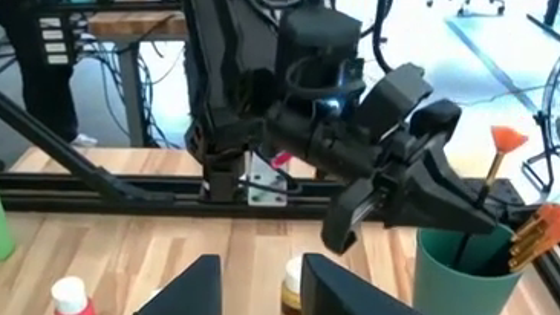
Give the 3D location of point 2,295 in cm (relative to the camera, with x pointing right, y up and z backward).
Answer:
(-31.3, -15.5, -51.8)

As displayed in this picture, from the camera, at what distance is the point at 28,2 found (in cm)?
166.5

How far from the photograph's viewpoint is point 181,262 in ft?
1.905

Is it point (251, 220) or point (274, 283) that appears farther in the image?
point (251, 220)

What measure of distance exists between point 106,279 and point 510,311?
0.437 meters

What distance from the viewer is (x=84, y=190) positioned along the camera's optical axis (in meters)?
0.686

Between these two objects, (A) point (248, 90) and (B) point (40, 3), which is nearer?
(A) point (248, 90)

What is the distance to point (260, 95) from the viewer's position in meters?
0.477

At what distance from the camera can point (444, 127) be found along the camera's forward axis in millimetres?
452

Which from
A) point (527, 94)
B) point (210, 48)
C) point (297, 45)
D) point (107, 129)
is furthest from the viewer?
point (527, 94)

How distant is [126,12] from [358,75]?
1.431 m

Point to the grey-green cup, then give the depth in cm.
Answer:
(468, 283), 40.2 cm

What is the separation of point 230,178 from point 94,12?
4.239ft

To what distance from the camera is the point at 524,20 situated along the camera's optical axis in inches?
184.49

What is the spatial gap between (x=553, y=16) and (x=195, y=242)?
184.43 inches

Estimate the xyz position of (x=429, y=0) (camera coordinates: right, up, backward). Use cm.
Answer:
(133.1, 141.4, -480.1)

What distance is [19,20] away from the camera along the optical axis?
67.15 inches

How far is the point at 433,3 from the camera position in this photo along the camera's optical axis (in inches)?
194.84
